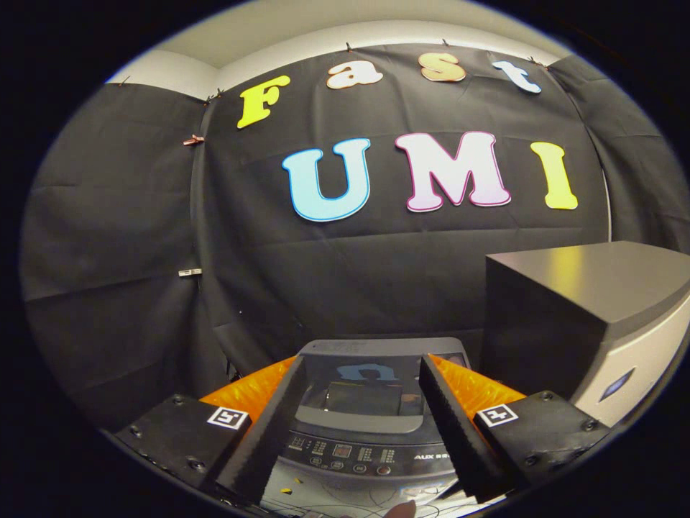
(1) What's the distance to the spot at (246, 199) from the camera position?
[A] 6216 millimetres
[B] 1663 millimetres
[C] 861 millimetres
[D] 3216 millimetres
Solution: C
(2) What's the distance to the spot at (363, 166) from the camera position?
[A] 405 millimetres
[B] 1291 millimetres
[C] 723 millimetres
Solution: C
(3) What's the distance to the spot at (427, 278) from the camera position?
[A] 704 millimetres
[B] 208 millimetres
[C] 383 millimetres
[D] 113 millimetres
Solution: A
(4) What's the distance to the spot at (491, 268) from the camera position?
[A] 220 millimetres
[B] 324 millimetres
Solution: B
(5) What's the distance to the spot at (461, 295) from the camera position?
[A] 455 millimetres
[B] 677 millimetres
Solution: B
